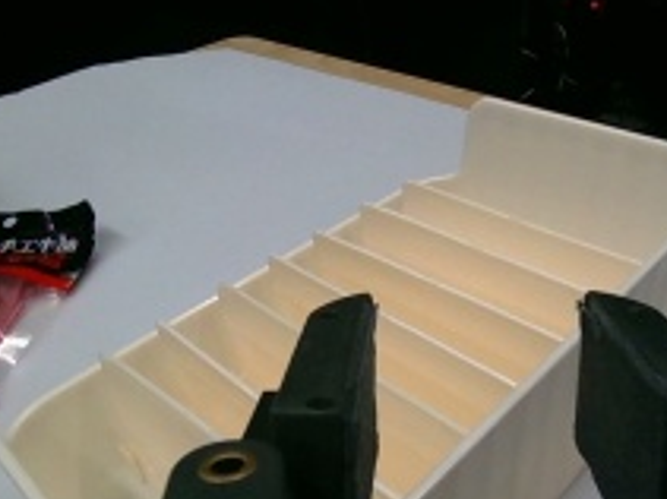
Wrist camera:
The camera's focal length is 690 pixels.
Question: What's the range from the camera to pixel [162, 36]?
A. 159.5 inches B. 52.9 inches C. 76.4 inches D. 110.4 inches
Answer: B.

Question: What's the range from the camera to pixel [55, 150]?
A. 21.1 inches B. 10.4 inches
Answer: A.

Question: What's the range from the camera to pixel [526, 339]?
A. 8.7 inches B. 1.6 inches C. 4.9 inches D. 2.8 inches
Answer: A.

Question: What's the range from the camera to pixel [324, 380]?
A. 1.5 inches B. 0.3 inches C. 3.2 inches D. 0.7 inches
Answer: C.

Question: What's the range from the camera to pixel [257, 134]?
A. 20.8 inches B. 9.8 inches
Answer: A.

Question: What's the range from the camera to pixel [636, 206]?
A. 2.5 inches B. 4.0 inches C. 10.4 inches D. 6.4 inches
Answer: C.

